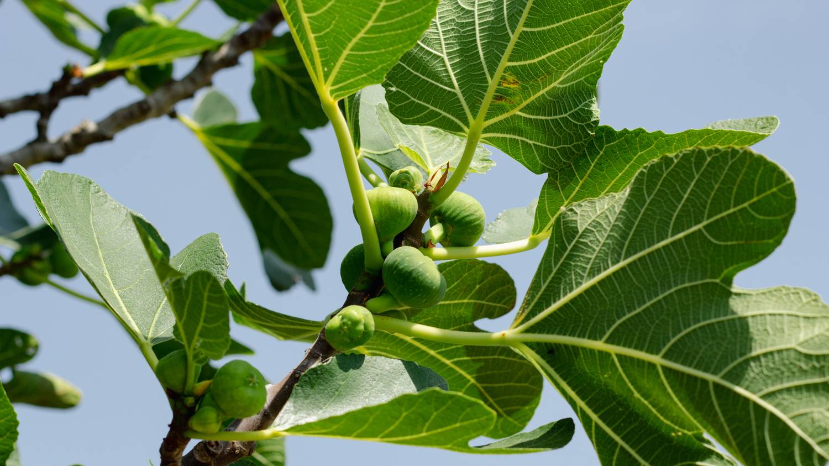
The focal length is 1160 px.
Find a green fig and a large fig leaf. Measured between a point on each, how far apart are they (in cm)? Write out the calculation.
Green fig: pixel (413, 278), depth ≈ 49.6 cm
Large fig leaf: pixel (398, 409), depth ≈ 45.3 cm
Difference in the image plane ≈ 5.0 cm
Depth difference = 49.6 - 45.3 = 4.3 cm
Straight-line distance = sqrt(difference in the image plane^2 + depth difference^2) = sqrt(5.0^2 + 4.3^2) = 6.6 cm
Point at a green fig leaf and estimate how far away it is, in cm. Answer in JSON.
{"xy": [630, 157], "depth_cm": 56.5}
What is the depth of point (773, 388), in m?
0.466
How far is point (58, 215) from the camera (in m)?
0.526
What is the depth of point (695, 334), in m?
0.486
